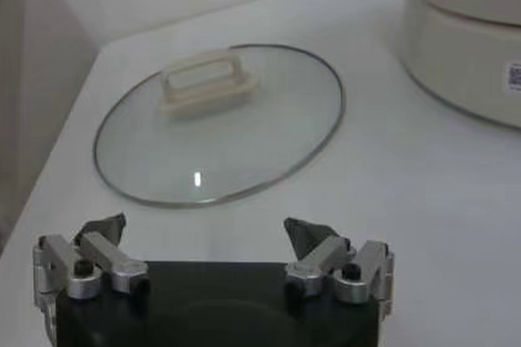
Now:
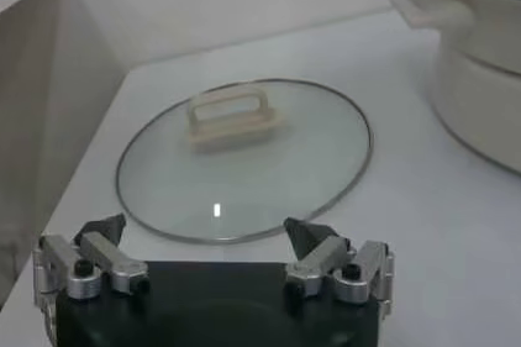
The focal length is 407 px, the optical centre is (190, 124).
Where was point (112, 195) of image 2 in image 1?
[91, 169]
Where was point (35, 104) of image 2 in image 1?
[8, 86]
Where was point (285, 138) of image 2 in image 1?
[260, 101]
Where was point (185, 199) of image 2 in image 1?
[164, 166]
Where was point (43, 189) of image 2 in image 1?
[24, 173]
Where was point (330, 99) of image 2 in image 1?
[303, 60]
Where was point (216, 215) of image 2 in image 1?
[197, 183]
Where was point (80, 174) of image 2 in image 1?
[58, 151]
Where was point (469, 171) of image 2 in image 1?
[438, 119]
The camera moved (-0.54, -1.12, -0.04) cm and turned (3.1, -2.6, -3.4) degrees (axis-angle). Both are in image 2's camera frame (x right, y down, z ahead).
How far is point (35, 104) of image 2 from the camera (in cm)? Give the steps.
Match in image 1: (8, 86)
Lens distortion: small
Corrected for the turn = (8, 86) rotated by (-3.1, 2.6, 3.4) degrees = (32, 99)
Shift in y = 99 − 104 = -5 px, too small to triangulate
Depth by eye ≈ 83.0 cm
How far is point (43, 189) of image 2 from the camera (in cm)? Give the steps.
Match in image 1: (24, 173)
Lens distortion: small
Corrected for the turn = (24, 173) rotated by (-3.1, 2.6, 3.4) degrees = (41, 185)
Shift in y = 185 − 189 = -4 px, too small to triangulate
Depth by eye ≈ 95.9 cm
